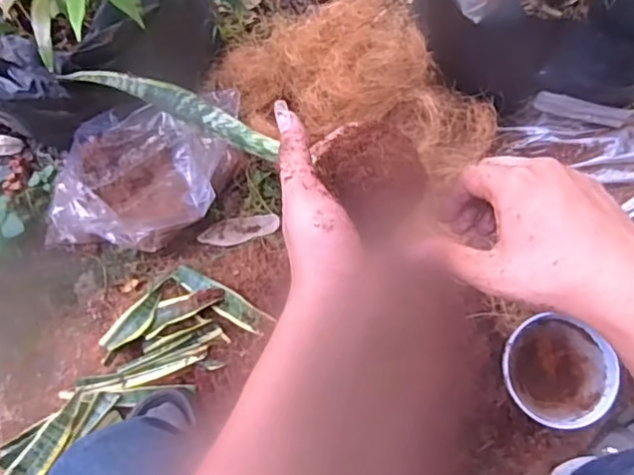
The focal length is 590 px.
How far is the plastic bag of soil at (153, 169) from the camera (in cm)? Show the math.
Endpoints: (57, 174), (230, 174)
Physical size: about 24.8 cm
Apparent size = 230 - 57 = 173 px
Depth = focal length * physical size / apparent size = 590 * 24.8 / 173 = 84.6 cm
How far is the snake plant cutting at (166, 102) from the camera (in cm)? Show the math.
Endpoints: (61, 75), (278, 159)
Physical size: about 15.6 cm
Apparent size = sqrt((278 - 61)^2 + (159 - 75)^2) = 233 px
Depth = focal length * physical size / apparent size = 590 * 15.6 / 233 = 39.5 cm
